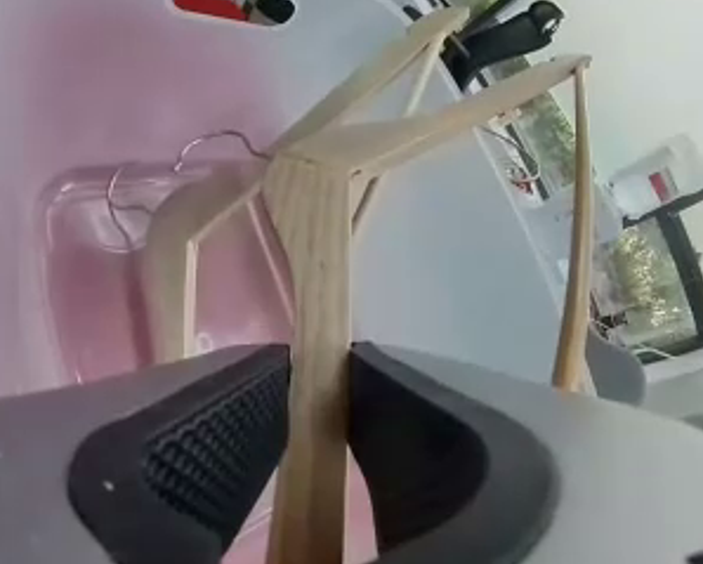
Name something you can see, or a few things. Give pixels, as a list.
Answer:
- wooden bar (310,352)
- tub (5,43)

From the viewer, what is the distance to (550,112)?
2.151 m

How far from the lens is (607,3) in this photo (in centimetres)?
158.9

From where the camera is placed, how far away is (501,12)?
2.017 m

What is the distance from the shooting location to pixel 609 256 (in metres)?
2.306

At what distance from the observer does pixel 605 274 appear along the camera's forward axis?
2.375 metres

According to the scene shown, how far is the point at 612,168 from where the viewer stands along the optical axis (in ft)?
6.679
